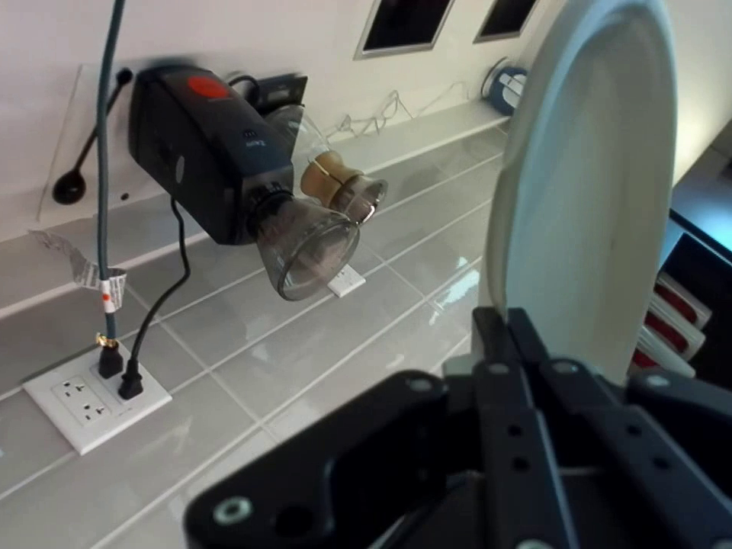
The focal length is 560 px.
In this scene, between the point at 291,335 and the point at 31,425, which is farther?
the point at 291,335

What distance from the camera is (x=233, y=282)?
35.75 inches

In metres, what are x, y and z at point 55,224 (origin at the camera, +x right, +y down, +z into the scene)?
(-0.434, -0.070, 0.813)

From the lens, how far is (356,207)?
0.972m

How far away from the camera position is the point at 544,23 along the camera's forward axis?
5.545 ft

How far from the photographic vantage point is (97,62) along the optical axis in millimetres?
692

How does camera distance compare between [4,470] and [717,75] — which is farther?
[717,75]

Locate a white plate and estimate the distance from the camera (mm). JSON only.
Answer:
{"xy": [597, 168], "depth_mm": 202}

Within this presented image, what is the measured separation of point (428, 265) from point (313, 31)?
1.574 ft

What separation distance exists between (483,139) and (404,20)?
22.67 inches

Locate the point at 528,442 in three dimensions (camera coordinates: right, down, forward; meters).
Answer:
(0.027, 0.028, 0.092)

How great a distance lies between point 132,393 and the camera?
0.705 metres

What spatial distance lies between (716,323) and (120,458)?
2.770 feet

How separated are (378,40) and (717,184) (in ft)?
2.330

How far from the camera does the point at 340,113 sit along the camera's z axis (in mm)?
1174

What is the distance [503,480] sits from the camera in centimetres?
8.3

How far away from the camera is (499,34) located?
1.509 meters

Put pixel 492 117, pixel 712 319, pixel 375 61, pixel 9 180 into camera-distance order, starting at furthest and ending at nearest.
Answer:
pixel 492 117
pixel 375 61
pixel 712 319
pixel 9 180
